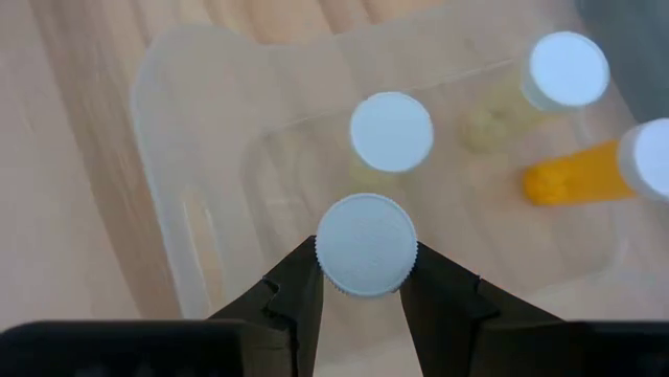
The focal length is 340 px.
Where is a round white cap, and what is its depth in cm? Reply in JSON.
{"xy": [568, 78], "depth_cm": 11.0}
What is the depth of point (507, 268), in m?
0.169
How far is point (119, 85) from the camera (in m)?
0.180
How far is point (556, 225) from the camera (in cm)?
17.2
